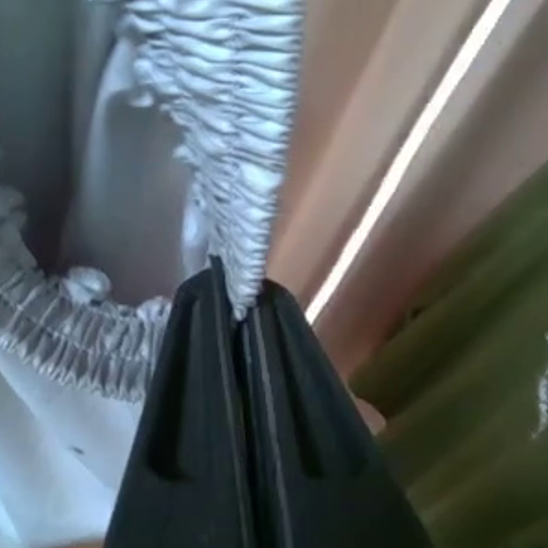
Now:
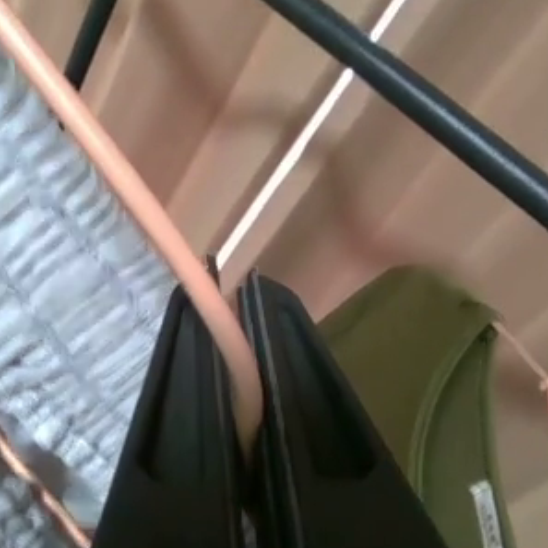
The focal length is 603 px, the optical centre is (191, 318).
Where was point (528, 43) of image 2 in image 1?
out of view
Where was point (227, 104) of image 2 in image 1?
out of view
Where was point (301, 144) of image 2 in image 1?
out of view
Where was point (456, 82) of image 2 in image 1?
out of view
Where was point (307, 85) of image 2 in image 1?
out of view
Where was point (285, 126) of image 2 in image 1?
out of view
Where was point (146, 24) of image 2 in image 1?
out of view
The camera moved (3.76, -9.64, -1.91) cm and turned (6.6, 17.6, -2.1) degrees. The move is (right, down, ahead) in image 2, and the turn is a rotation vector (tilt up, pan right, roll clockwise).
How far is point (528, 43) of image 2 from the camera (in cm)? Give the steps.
Same point in image 1: out of view, so can't triangulate
Estimated depth: about 42.5 cm
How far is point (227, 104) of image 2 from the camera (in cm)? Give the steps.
Same point in image 1: out of view, so can't triangulate
Estimated depth: about 56.8 cm
